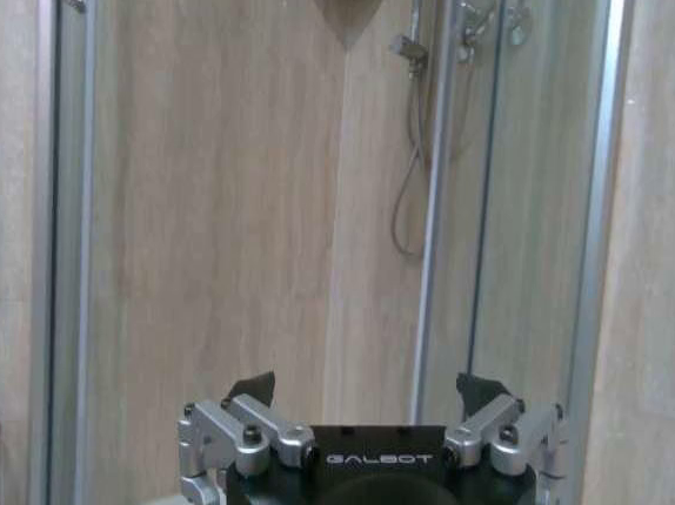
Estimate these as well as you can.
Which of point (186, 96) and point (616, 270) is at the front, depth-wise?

point (616, 270)

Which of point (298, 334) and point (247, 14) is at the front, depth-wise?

point (247, 14)

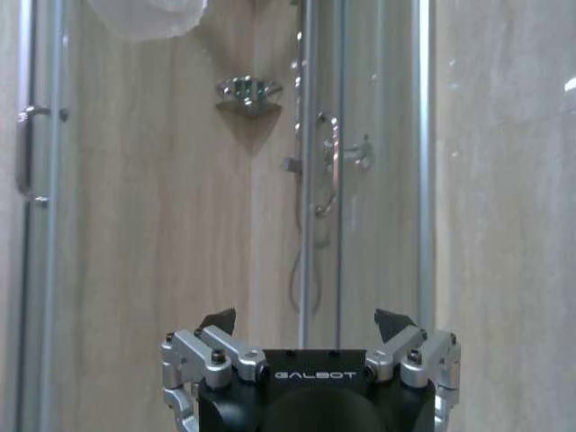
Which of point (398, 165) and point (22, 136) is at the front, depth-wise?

point (22, 136)

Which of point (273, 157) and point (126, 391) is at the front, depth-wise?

point (126, 391)

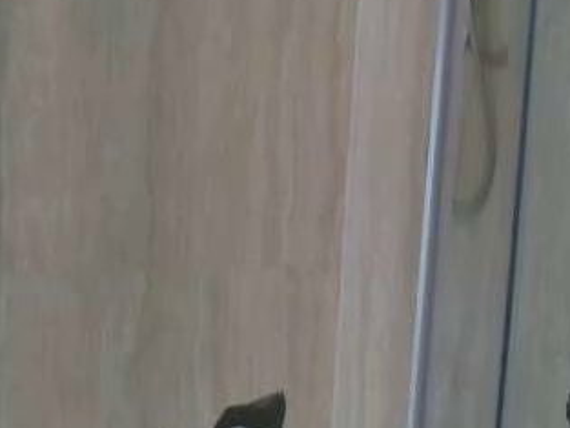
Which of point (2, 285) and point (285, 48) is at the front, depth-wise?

point (2, 285)

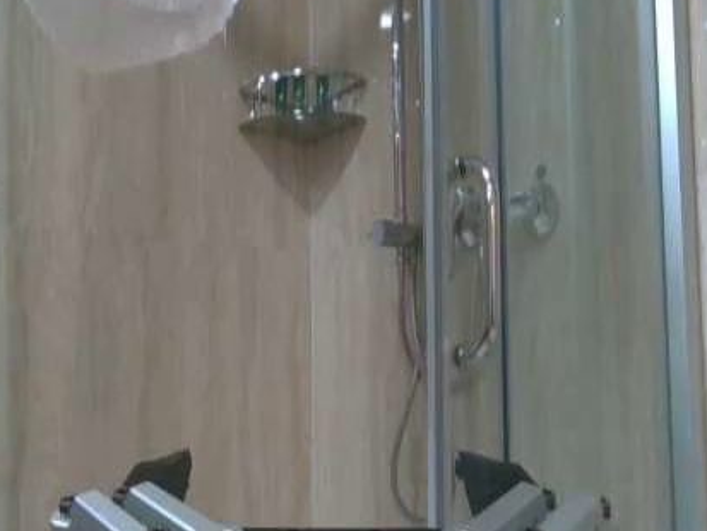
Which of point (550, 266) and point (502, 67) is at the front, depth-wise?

point (502, 67)

